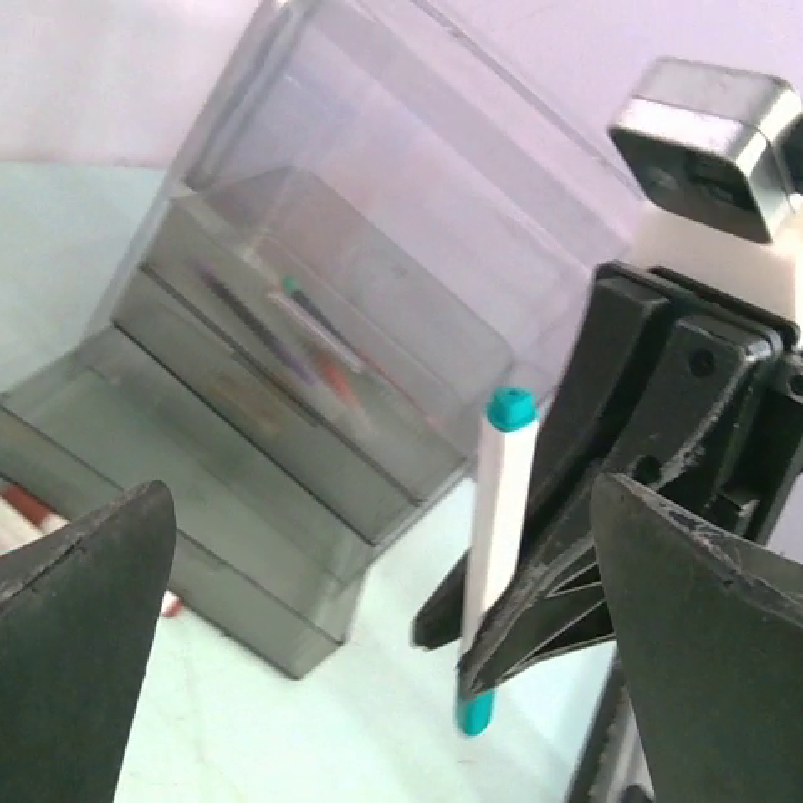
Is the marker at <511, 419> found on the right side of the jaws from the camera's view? Yes
